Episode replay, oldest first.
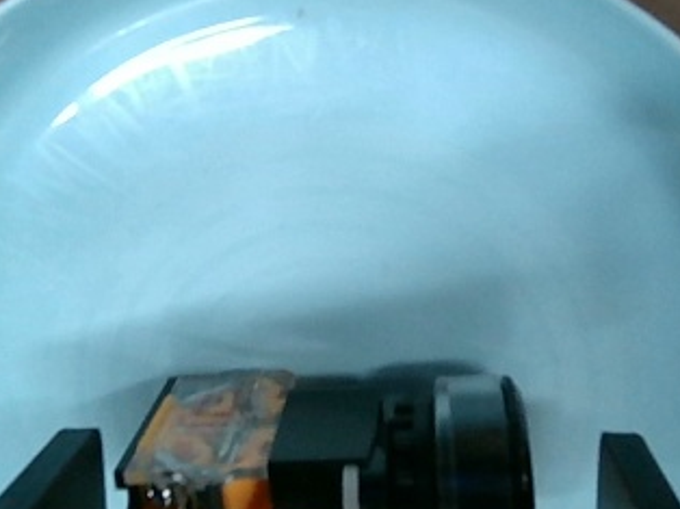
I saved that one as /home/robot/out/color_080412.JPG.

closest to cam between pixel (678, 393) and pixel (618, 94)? Pixel (618, 94), by the look of it.
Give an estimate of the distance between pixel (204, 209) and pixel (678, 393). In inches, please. They're about 3.7 in apart.
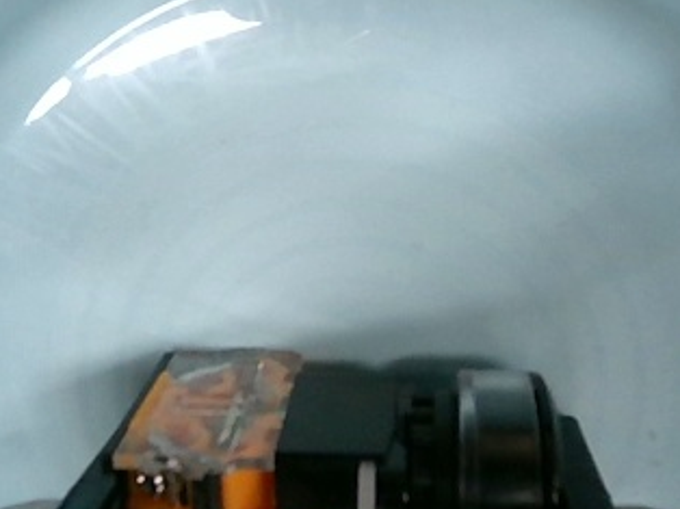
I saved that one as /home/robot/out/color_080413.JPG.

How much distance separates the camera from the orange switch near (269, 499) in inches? The depth is 4.8 in.
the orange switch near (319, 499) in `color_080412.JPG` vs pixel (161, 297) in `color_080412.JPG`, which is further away Pixel (161, 297) in `color_080412.JPG`, by depth.
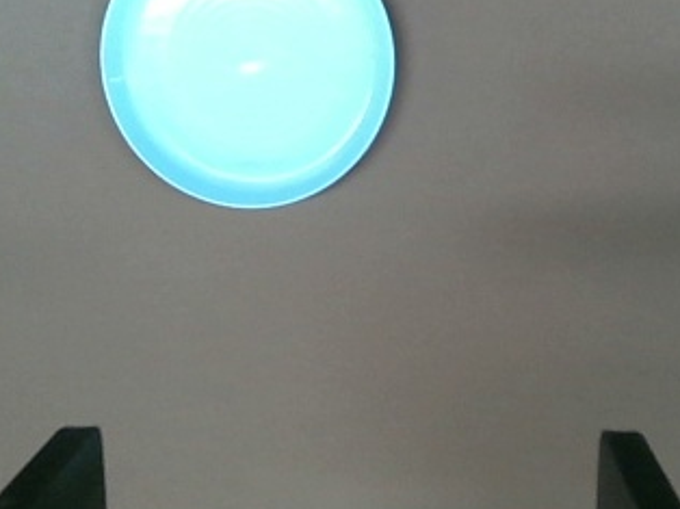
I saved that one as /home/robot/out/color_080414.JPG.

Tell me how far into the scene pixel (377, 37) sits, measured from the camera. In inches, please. About 20.1 in.
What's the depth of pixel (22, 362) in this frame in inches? Somewhere near 24.2 in.
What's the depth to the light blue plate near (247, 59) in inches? About 20.8 in from the camera.
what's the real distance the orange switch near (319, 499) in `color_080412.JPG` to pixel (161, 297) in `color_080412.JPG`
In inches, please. Just about 1.9 in.
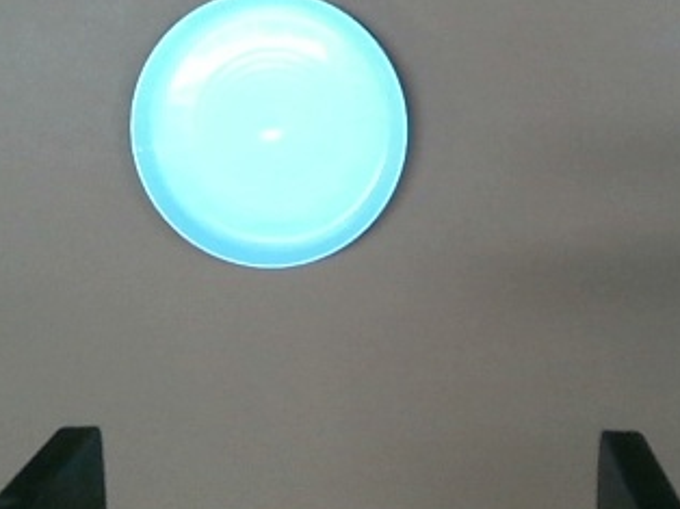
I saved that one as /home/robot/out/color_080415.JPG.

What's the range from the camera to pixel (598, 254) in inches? Maybe 22.4 in.
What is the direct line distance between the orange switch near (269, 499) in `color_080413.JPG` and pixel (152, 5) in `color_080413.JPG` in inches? About 3.0 in, straight-line.
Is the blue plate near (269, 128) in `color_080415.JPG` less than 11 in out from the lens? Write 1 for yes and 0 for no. 0
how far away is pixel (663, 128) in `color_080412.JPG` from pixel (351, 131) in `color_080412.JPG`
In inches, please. I'd say 2.1 in.
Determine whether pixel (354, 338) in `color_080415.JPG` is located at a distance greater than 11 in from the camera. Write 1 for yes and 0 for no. 1
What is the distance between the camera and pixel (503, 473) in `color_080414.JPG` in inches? 23.5 in.
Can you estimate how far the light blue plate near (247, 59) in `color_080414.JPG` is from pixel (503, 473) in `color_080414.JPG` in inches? Just about 13.1 in.
